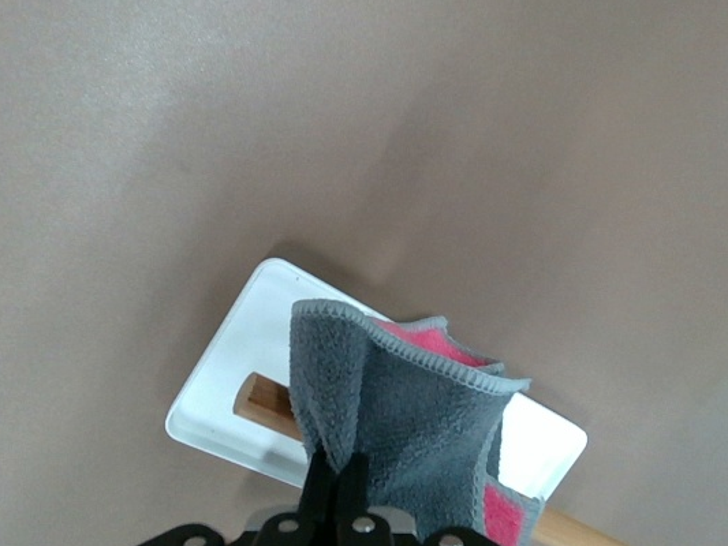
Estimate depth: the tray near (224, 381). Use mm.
268 mm
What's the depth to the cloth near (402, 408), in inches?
6.3 in
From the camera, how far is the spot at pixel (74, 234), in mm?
238 mm
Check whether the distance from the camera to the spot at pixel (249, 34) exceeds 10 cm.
yes
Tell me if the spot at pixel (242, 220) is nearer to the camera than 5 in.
no
